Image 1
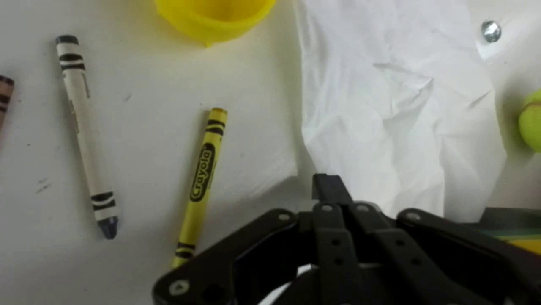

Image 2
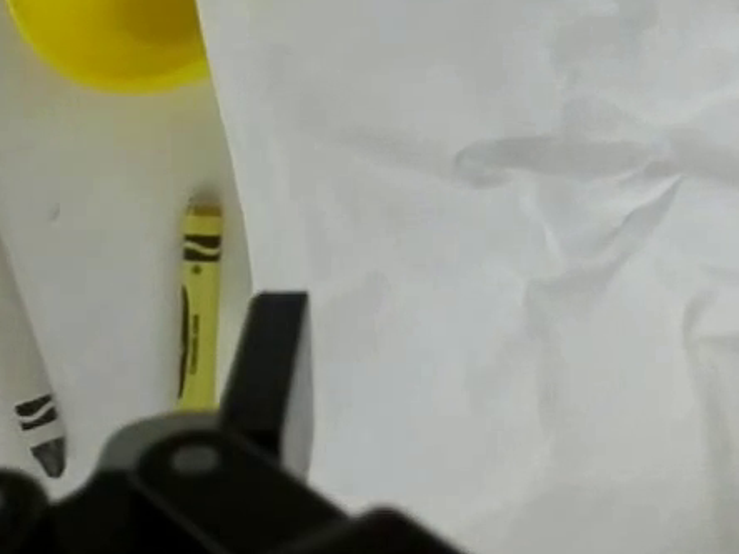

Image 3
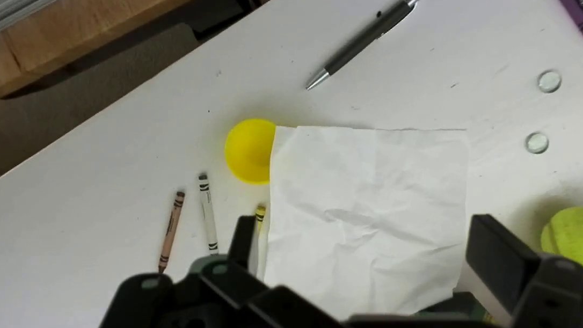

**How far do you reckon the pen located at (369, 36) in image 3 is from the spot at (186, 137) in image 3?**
About 200 mm apart.

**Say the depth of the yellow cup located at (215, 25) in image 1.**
Looks like 132 mm.

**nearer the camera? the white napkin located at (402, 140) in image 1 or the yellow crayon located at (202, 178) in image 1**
Looks like the yellow crayon.

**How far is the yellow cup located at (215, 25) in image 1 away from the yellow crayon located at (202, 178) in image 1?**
The distance is about 70 mm.

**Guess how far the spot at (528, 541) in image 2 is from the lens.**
303 mm, roughly.

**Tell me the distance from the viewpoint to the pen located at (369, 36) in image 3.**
Roughly 361 mm from the viewpoint.

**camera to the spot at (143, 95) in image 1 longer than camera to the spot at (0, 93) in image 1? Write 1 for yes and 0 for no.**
1

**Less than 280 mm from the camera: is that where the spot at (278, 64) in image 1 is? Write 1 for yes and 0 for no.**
1

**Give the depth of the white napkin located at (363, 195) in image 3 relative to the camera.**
380 mm.

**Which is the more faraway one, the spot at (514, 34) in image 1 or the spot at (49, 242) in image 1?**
That would be the spot at (514, 34) in image 1.

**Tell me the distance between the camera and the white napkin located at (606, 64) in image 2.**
295 mm.

